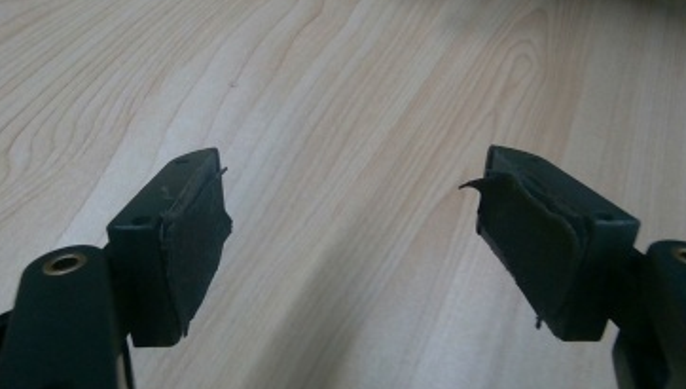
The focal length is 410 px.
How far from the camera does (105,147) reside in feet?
0.533

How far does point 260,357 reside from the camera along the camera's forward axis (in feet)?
0.445

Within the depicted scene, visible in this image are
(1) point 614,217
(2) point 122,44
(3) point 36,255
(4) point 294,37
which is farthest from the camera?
(4) point 294,37

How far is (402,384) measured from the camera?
0.459 ft

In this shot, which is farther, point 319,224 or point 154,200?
point 319,224

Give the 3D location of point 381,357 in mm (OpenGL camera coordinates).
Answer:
(13, -56, -143)

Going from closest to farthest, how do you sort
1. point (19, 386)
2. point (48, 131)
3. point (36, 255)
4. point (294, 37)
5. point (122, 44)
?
point (19, 386) < point (36, 255) < point (48, 131) < point (122, 44) < point (294, 37)

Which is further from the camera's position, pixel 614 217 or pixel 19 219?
pixel 19 219

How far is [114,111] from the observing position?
17.2 centimetres

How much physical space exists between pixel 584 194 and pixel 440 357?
8.8 centimetres

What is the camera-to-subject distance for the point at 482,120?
0.206 meters

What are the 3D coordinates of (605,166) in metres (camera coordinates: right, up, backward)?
(0.128, 0.014, -0.205)

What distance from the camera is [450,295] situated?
0.158m

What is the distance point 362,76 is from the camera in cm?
20.7

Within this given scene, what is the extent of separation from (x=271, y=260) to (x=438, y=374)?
0.070 metres

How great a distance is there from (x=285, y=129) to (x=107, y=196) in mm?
77

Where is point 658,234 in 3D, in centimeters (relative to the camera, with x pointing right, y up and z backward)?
(14.2, -1.8, -19.1)

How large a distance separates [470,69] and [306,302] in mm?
154

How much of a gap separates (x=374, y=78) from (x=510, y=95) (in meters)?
0.073

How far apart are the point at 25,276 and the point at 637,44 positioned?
1.068 ft

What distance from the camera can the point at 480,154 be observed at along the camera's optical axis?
0.638 ft

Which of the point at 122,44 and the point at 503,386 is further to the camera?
the point at 122,44

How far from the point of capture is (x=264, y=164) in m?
0.172
